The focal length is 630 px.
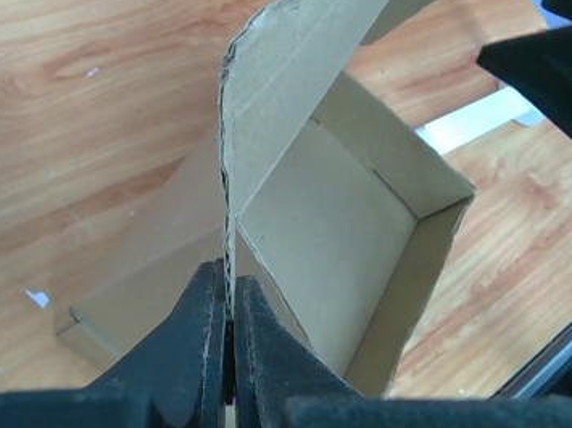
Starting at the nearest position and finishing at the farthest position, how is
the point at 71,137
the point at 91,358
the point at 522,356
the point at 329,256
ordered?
the point at 91,358 < the point at 71,137 < the point at 329,256 < the point at 522,356

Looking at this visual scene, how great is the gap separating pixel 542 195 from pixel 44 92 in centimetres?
46.8

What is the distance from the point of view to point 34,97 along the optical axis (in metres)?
0.395

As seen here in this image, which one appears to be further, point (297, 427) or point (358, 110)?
point (358, 110)

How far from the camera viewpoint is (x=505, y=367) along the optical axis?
0.536 meters

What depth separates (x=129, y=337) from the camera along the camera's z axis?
324 millimetres

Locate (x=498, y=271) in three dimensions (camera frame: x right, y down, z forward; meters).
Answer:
(0.184, 0.050, 0.565)

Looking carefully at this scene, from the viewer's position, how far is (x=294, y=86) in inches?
6.16

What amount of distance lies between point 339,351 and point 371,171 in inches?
5.93

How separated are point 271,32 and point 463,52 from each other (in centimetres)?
54.1

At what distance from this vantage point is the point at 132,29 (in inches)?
17.60

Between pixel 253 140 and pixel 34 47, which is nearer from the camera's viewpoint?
pixel 253 140

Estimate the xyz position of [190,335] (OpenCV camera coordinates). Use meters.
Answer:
(-0.015, 0.019, 0.099)

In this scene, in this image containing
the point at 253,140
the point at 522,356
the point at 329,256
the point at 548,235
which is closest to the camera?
the point at 253,140

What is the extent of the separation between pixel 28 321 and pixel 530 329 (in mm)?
420

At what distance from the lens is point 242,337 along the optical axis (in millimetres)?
100

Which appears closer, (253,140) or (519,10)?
(253,140)

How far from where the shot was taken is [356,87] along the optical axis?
0.463 m

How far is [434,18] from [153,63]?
0.309 metres

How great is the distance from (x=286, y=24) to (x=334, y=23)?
1.17 inches

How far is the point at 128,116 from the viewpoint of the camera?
426 mm

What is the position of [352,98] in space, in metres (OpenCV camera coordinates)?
(0.048, -0.086, 0.472)

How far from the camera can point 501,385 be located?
1.748 feet
